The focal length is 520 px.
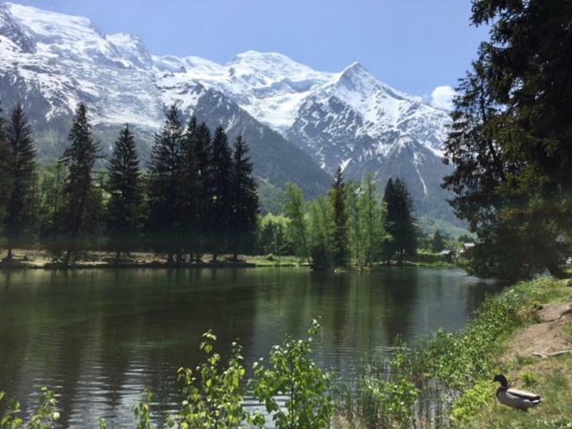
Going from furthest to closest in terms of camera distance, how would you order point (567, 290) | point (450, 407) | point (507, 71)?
1. point (567, 290)
2. point (507, 71)
3. point (450, 407)

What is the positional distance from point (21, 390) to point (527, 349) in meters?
14.1

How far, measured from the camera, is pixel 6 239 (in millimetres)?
62844

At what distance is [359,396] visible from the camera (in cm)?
1247

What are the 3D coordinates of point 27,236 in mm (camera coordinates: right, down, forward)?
(-36087, 3054, 72312)

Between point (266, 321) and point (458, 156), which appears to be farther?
point (458, 156)

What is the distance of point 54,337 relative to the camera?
71.2 feet

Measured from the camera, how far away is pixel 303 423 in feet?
24.3

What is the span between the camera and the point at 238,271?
72.0m

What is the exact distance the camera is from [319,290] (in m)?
48.3

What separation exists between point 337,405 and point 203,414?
5909 mm

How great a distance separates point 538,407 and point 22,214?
7951cm

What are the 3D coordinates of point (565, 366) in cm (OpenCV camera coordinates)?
(604, 330, 1122)

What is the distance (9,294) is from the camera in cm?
3522

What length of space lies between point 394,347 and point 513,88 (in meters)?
11.6

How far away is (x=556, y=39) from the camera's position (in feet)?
54.2

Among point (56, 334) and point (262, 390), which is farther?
point (56, 334)

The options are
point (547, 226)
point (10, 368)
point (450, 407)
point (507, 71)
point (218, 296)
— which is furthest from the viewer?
point (218, 296)

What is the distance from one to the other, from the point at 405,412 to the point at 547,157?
13366mm

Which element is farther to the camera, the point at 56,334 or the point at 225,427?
the point at 56,334

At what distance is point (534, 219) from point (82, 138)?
209 ft

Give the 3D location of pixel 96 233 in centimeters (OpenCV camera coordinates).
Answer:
(-2736, 277, 7469)

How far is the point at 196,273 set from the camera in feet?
210
